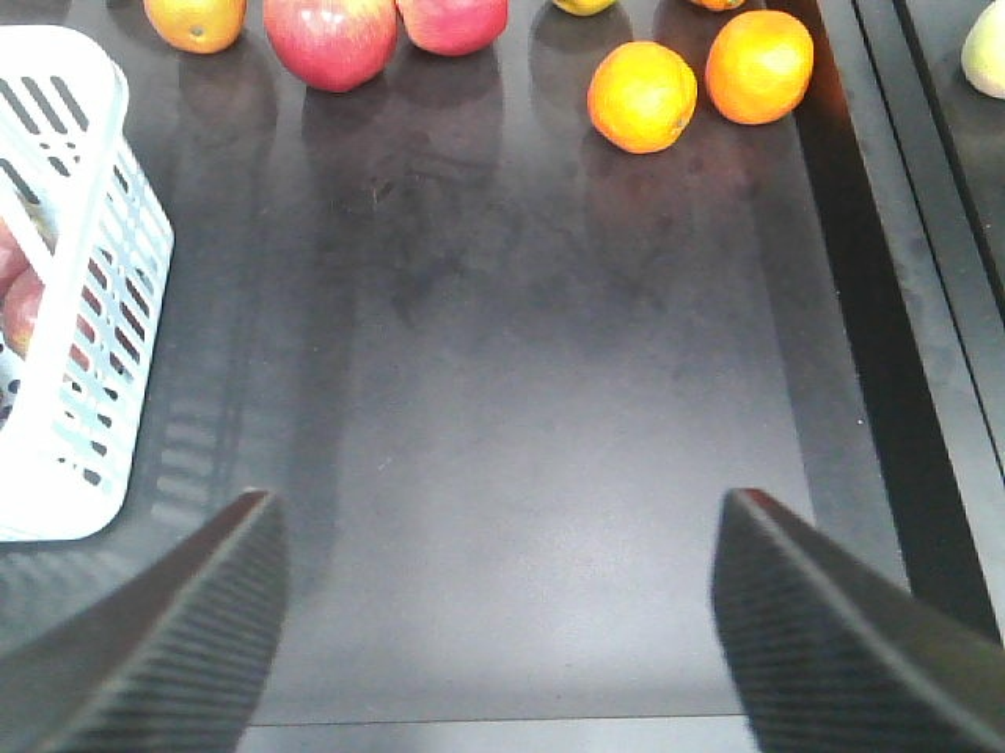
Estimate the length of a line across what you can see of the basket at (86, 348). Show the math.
Physical size ≈ 27.6 cm
Endpoints: (86, 38), (86, 535)
Apparent size = 535 - 38 = 497 px
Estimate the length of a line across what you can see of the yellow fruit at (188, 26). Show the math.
Physical size ≈ 6.5 cm
Endpoints: (153, 26), (242, 26)
Apparent size = 242 - 153 = 89 px
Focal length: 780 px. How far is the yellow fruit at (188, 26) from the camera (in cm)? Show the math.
Distance from the camera = focal length * physical size / apparent size = 780 * 6.5 / 89 = 57.0 cm
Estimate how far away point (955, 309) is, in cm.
44.3
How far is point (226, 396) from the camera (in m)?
0.497
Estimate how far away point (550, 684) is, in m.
0.422
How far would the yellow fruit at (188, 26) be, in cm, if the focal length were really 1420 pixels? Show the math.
Distance from the camera = focal length * physical size / apparent size = 1420 * 6.5 / 89 = 103.7 cm
